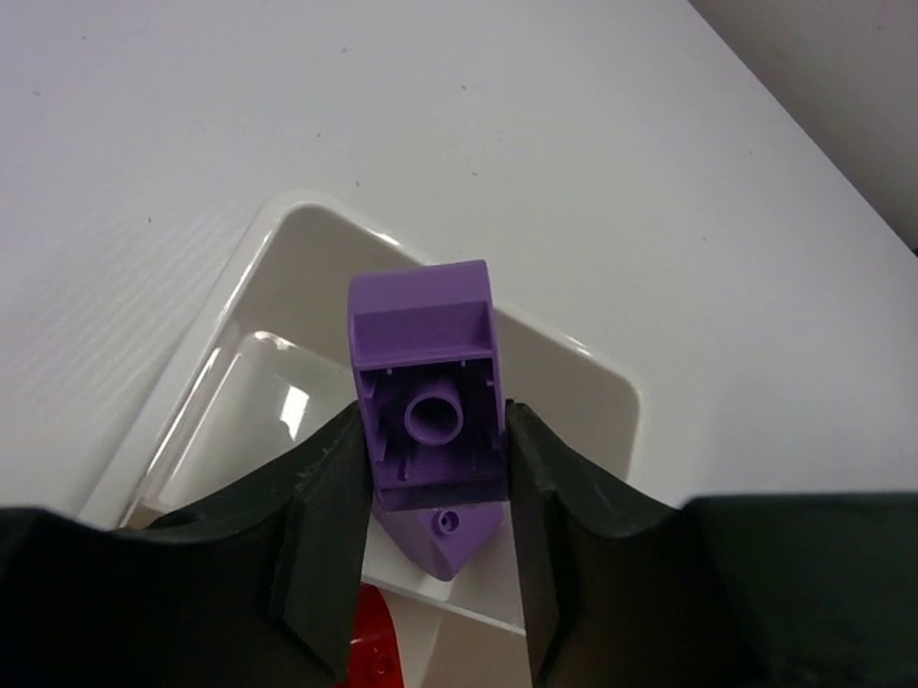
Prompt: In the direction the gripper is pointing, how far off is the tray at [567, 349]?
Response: Estimated 35 millimeters.

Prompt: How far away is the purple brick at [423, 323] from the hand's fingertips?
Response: 35 millimeters in a straight line.

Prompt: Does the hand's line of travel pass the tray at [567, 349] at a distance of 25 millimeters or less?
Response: No.

